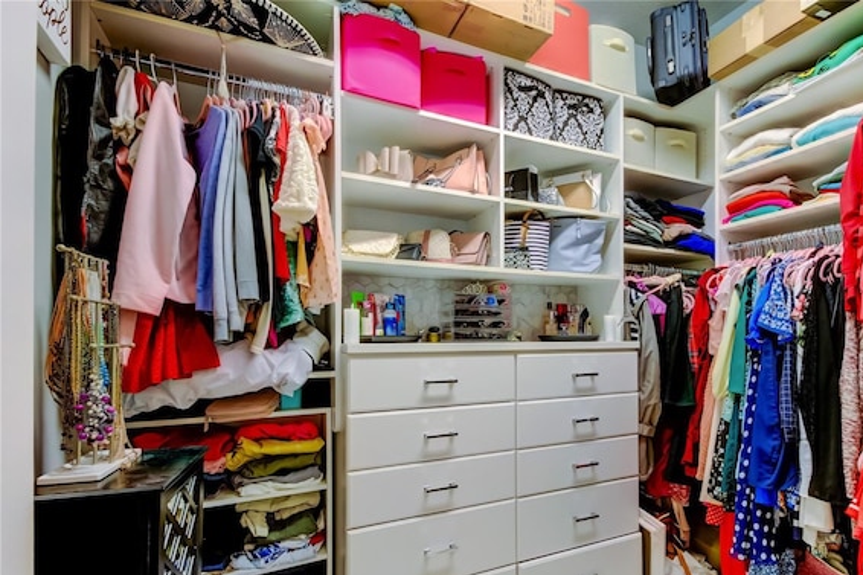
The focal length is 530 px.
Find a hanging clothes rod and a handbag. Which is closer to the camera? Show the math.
Hanging clothes rod: pixel (208, 73), depth ≈ 166.0 cm
Handbag: pixel (455, 171), depth ≈ 199.0 cm
Compare the depths: 166.0 < 199.0
Closer: hanging clothes rod
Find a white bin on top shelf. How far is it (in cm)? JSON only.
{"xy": [613, 58], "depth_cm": 224.6}
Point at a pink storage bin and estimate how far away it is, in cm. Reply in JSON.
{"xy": [380, 60], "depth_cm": 179.2}
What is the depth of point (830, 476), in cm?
164.4
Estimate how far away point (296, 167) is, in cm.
155.3
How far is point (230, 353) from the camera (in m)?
1.551
